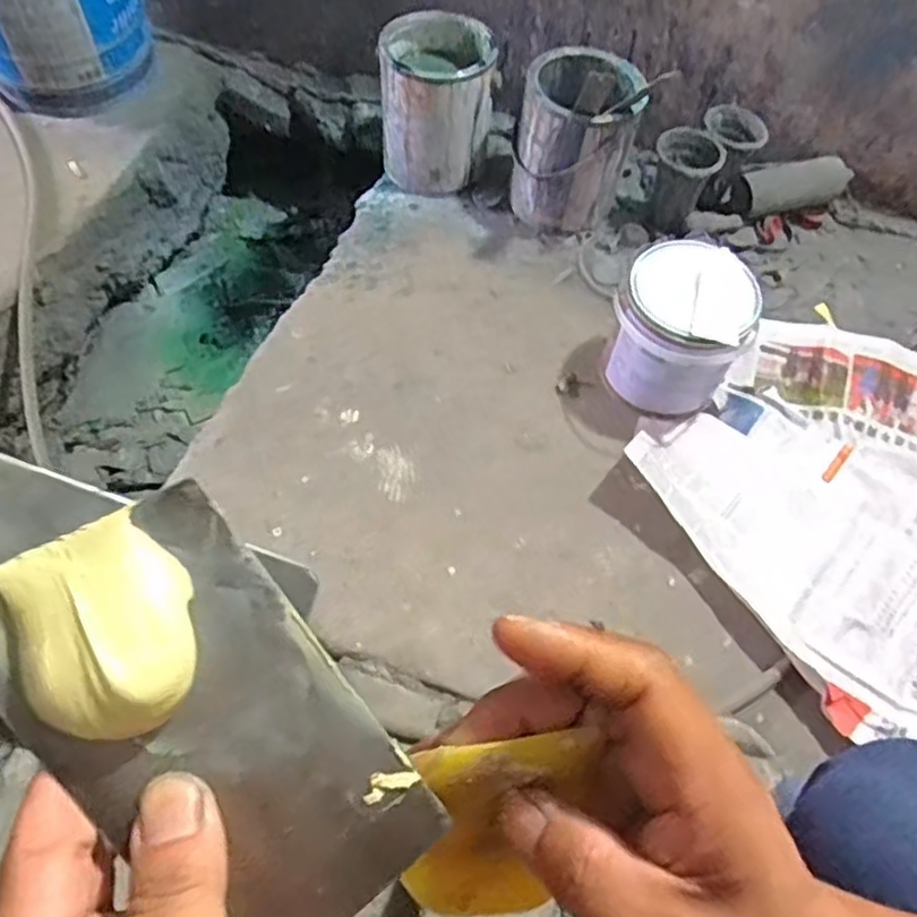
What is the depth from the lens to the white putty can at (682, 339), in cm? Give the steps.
Edge pixels: (681, 238), (680, 418)
True size across the line of sight ≈ 22.1 cm
Size in pixels = sqrt((681 - 680)^2 + (418 - 238)^2) = 180 px
Focal length ≈ 760 px
Depth = focal length * true size / size in pixels = 760 * 22.1 / 180 = 93.3 cm
